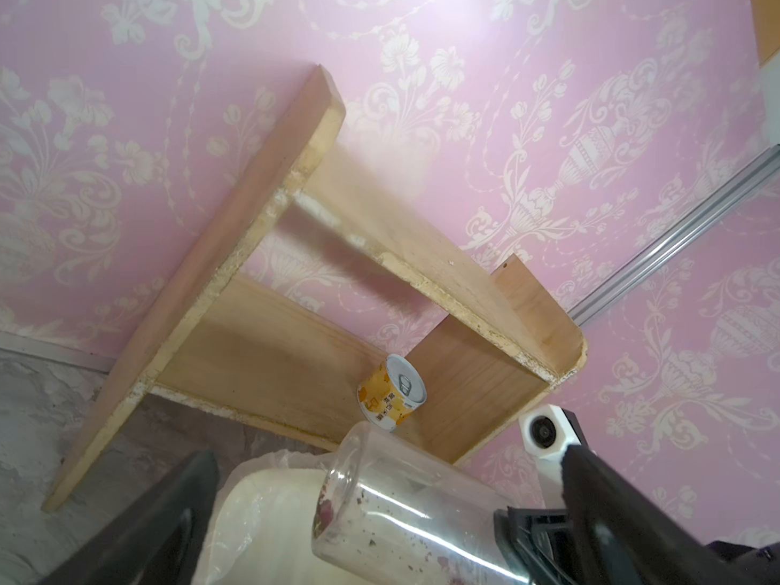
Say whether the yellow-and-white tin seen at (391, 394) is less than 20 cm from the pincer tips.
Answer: no
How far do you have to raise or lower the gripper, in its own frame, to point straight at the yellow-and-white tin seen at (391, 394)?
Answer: down by 26.3 cm
